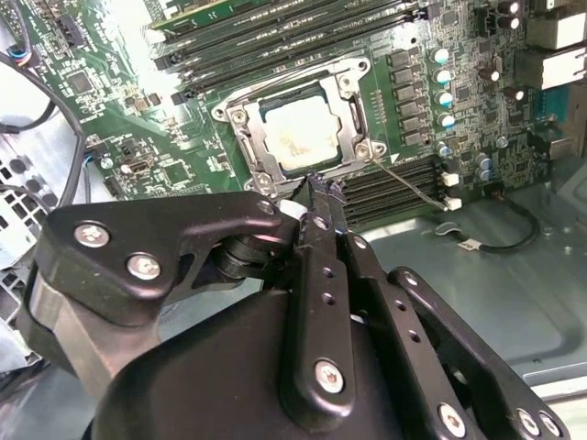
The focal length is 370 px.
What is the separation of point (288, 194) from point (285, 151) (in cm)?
3.5

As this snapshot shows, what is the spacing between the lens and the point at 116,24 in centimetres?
20.6

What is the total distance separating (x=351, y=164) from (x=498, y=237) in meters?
0.107

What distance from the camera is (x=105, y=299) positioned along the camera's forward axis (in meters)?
0.065

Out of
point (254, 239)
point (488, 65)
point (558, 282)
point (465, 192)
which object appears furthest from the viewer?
point (465, 192)

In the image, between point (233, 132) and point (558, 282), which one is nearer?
point (558, 282)

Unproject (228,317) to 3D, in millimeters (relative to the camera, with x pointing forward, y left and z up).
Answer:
(73, 13, -20)

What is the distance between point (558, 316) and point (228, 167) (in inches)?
8.23

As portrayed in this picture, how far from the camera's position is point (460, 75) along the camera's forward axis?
22.3 cm

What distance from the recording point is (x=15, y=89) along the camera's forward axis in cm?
23.5

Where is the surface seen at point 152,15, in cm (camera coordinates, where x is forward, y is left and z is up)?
(20.4, 7.9, 11.5)

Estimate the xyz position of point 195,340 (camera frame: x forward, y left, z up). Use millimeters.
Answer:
(64, 17, -22)

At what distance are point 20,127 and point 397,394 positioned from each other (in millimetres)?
283

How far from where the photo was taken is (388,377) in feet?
0.249

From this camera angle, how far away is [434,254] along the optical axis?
247 mm

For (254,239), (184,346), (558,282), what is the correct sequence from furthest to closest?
(558,282), (254,239), (184,346)

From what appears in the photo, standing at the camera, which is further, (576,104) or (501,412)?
(576,104)

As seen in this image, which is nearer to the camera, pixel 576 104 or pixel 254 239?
pixel 254 239

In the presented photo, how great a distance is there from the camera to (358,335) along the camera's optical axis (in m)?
0.087

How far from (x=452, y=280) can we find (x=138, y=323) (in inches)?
7.92

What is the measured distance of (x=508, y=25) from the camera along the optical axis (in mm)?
200

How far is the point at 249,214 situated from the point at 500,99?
20.8 cm

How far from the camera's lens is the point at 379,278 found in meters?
0.109
